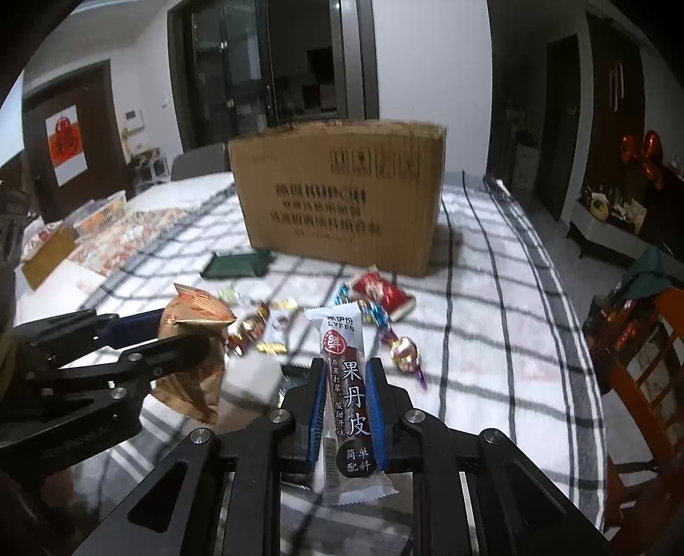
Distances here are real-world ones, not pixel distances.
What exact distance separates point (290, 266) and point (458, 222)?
0.265 meters

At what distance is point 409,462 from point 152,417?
8.61 inches

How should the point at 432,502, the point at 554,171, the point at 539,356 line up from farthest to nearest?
the point at 554,171, the point at 539,356, the point at 432,502

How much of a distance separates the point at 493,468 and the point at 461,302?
0.214m

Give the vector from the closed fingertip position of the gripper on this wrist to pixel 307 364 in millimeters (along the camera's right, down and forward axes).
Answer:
(-33, 20, 78)

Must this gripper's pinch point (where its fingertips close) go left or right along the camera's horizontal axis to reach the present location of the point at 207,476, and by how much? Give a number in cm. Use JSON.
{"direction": "left", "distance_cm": 3.8}

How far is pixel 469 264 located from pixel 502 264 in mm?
48

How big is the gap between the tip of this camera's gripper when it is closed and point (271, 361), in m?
0.105

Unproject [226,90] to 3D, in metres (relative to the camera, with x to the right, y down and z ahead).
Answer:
(-0.847, -1.451, 1.310)

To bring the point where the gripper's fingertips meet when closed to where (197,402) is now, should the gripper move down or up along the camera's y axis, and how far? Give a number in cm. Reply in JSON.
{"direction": "down", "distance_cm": 2.6}

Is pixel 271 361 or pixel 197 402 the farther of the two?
pixel 271 361

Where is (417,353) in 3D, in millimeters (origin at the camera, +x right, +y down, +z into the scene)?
(55, 44, 192)

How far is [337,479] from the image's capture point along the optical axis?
0.089 m

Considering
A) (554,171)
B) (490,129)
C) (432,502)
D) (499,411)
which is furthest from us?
(554,171)

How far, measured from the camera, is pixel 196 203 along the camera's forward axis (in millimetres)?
573

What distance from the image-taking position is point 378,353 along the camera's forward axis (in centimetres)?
21.2

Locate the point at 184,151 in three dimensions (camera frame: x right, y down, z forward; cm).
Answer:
(-131.5, -116.4, 161.0)

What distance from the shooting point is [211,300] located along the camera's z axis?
0.484 ft

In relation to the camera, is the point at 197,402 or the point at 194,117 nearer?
the point at 197,402

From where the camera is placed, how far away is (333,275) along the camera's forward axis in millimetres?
293

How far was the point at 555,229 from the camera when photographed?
6.153 ft

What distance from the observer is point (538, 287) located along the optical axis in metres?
0.255

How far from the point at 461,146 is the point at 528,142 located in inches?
93.84

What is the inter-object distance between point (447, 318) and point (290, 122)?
3.828m

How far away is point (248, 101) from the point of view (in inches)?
53.40

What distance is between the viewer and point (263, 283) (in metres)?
0.291

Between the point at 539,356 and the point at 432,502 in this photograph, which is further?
the point at 539,356
